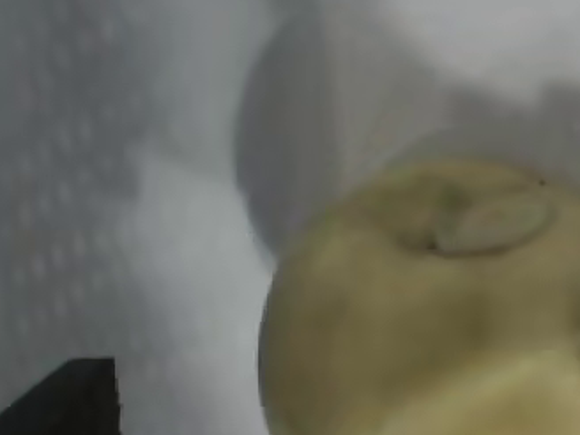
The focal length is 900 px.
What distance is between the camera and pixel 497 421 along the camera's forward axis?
0.12 meters

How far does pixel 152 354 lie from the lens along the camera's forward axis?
0.662ft

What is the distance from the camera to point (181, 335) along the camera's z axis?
0.20m

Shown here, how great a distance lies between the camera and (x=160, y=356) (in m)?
0.20

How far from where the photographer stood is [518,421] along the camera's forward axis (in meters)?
0.12

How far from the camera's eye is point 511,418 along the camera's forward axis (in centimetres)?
12.4

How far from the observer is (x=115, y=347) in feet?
0.67

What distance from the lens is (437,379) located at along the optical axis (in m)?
0.12

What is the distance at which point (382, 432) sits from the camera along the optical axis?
0.12m
